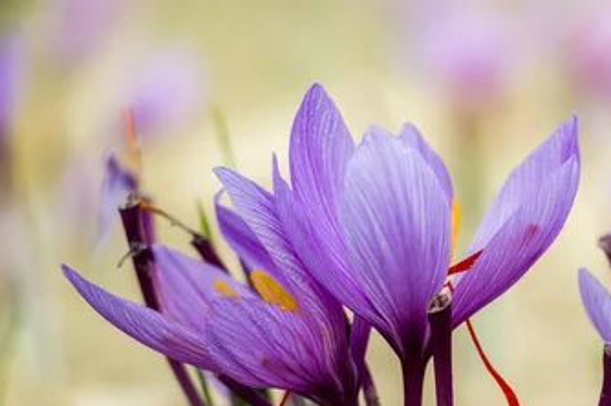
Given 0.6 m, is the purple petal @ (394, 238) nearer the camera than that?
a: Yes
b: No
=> a
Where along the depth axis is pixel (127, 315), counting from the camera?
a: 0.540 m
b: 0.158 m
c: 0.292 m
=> c
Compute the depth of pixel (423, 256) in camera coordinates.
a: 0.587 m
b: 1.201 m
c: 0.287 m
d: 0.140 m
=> c
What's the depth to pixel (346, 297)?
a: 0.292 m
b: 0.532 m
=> a
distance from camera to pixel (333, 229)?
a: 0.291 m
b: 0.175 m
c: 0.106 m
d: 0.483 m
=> a
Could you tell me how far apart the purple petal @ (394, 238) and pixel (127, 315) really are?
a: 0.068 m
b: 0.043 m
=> b
